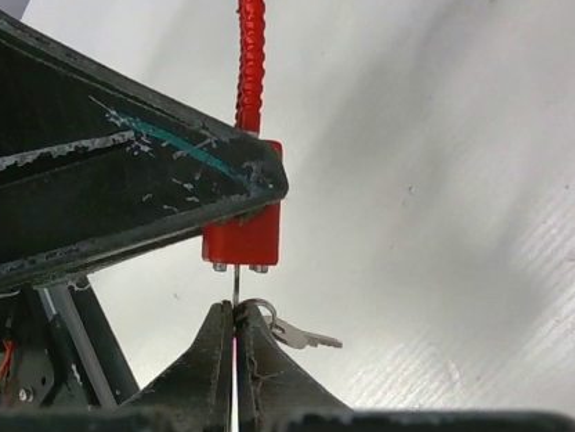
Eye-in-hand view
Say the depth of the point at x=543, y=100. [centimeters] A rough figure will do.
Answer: About 21 centimeters from the camera.
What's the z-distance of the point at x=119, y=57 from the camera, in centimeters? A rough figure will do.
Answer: Close to 40 centimeters.
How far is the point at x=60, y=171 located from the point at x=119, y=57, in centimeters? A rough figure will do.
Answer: 31 centimeters
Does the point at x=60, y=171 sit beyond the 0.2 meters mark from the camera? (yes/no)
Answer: No.
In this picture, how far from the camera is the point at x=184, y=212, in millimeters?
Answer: Close to 119 millimeters.
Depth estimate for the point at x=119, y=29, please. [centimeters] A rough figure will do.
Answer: It's about 41 centimeters away.
